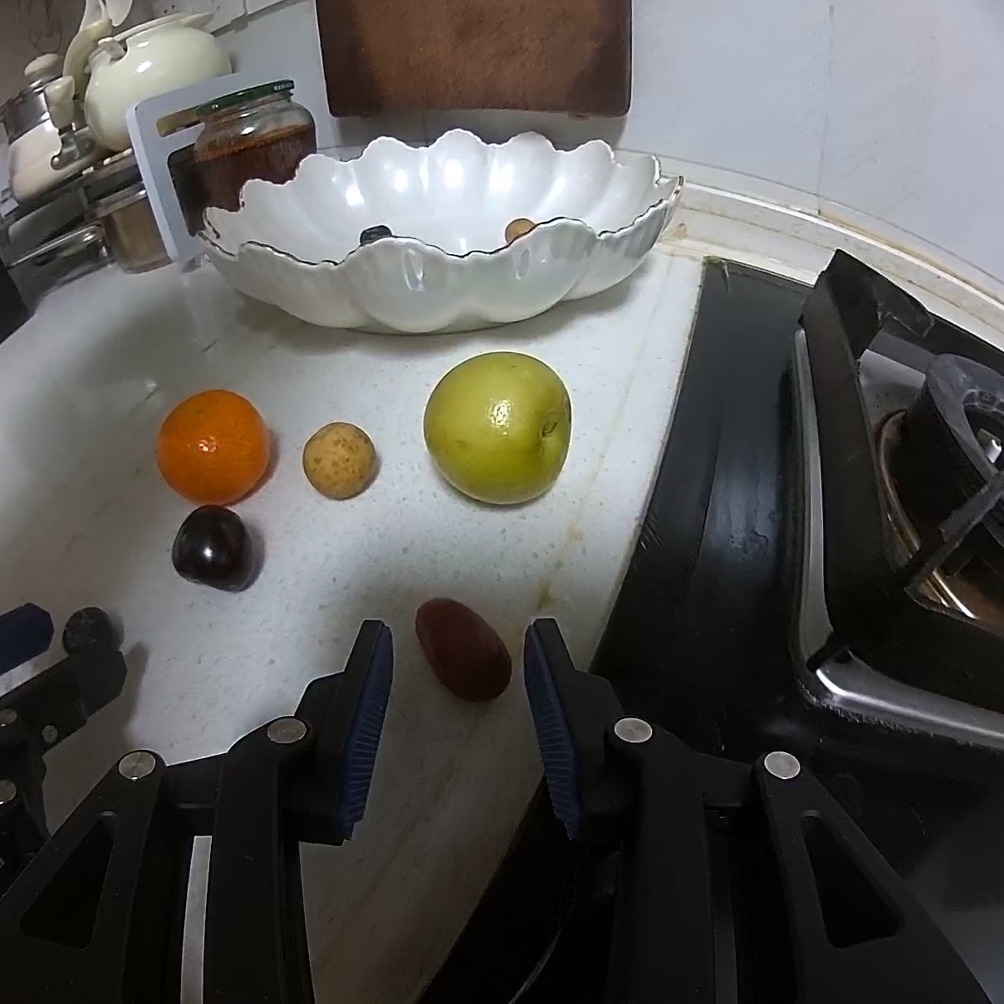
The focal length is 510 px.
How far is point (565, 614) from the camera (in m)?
0.145
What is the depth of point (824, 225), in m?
0.270
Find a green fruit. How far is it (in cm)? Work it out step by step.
Position in the image: (498, 417)
Edge pixels: (497, 352), (497, 503)
Apparent span = 503 − 352 = 151 px
Actual span ≈ 4.6 cm
Distance = focal length × actual span ÷ apparent span = 510 × 4.6 ÷ 151 = 15.5 cm
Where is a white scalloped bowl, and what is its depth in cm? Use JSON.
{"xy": [448, 271], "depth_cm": 18.1}
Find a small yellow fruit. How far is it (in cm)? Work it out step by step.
Position in the image: (336, 454)
Edge pixels: (313, 434), (366, 487)
Apparent span = √((366 − 313)² + (487 − 434)²) = 75 px
Actual span ≈ 2.6 cm
Distance = focal length × actual span ÷ apparent span = 510 × 2.6 ÷ 75 = 17.7 cm
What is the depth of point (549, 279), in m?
0.194
